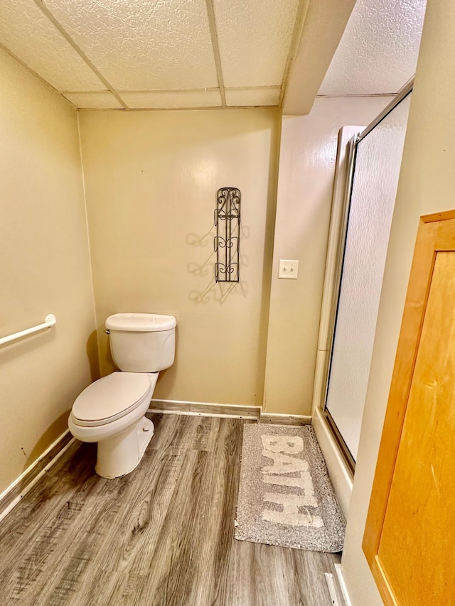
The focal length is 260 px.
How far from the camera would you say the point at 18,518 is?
121 centimetres

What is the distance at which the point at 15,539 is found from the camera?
3.68ft

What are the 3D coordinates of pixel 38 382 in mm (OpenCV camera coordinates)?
(-1030, 433, 1403)

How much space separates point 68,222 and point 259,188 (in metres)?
1.20

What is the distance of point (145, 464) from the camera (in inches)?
59.9

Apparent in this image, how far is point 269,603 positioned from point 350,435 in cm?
73

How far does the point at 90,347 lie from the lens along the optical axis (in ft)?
6.12

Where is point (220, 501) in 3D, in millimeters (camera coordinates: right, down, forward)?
(-34, 1006, 1309)

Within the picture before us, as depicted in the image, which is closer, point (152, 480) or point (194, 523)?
point (194, 523)

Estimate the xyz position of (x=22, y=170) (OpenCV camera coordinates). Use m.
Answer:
(-1.00, -0.64, 1.26)

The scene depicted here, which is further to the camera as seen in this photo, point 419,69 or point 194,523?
point 194,523

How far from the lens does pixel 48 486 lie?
1.37m

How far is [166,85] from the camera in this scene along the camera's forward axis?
135cm

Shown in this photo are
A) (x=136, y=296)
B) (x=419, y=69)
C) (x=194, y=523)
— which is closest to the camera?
(x=419, y=69)

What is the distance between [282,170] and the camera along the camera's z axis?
4.98 feet

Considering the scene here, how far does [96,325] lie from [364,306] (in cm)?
176

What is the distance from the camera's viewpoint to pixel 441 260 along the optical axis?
532 mm

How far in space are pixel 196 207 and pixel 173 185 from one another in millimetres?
196

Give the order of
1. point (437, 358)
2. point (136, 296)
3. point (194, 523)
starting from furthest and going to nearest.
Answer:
point (136, 296), point (194, 523), point (437, 358)

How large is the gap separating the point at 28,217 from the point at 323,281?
1.68 metres

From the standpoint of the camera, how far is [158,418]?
6.29ft

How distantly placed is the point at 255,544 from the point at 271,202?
5.83 ft

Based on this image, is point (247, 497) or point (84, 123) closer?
point (247, 497)
